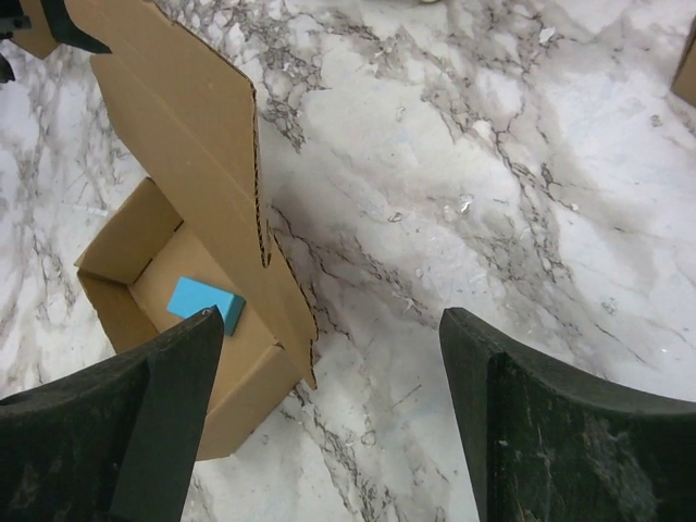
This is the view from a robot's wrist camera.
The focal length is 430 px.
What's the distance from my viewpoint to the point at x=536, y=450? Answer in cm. about 7.8 centimeters
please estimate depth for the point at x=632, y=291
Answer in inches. about 8.3 inches
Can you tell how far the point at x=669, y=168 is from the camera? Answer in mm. about 221 millimeters
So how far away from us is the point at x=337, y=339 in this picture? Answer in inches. about 10.7 inches
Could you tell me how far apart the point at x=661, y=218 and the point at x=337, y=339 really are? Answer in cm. about 19.0 centimeters
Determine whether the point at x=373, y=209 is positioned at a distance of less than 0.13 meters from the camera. no
